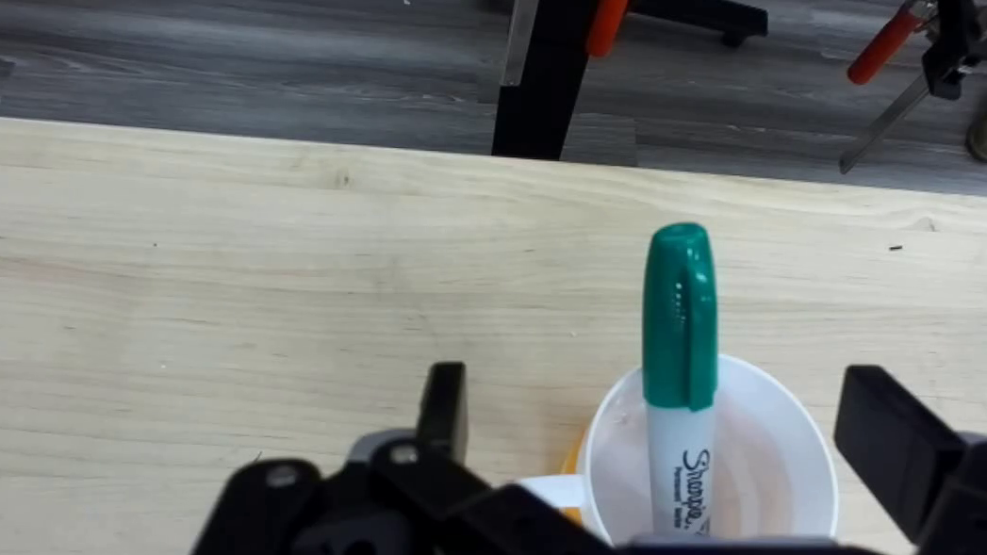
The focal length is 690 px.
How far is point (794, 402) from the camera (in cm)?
20.3
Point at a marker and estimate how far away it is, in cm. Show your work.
Location: (678, 280)
Edge pixels: (643, 379), (716, 379)
Size in the image = 716 − 643 = 73 px
Actual size ≈ 2.0 cm
Depth = focal length × actual size ÷ size in the image = 690 × 2.0 ÷ 73 = 18.9 cm
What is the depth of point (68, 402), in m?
0.256
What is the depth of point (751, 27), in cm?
152.0
